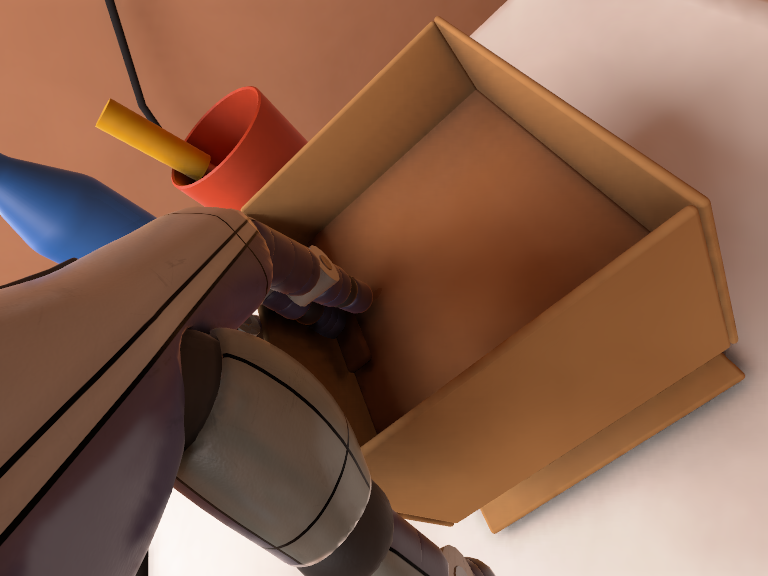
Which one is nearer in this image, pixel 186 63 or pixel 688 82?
pixel 688 82

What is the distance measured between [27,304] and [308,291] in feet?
0.33

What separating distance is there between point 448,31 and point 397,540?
7.39 inches

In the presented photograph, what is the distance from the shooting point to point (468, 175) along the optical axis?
0.21m

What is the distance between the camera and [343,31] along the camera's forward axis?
1.12m

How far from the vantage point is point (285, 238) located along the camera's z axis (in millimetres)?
148

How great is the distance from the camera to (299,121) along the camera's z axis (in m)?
1.23

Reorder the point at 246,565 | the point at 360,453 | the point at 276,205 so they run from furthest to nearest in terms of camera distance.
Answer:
the point at 246,565 → the point at 276,205 → the point at 360,453

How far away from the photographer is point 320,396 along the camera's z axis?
3.55 inches

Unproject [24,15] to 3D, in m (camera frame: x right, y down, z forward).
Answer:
(-0.682, -0.517, 0.917)

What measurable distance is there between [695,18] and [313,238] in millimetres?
269

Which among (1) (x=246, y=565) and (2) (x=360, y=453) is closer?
(2) (x=360, y=453)

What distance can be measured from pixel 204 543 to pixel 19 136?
3.575 ft

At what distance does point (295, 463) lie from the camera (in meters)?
0.08

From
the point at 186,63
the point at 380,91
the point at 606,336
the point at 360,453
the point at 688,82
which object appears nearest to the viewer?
the point at 360,453

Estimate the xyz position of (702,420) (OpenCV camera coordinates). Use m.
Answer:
(0.135, 0.056, 0.205)

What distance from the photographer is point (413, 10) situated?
1.15 meters

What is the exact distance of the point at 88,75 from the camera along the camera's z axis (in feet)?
3.33

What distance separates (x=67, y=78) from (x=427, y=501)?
46.84 inches

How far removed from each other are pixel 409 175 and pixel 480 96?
0.05m

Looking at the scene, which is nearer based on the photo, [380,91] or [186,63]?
[380,91]

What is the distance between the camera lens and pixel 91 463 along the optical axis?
0.179 ft

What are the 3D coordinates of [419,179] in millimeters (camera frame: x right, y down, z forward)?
(17, -52, 230)
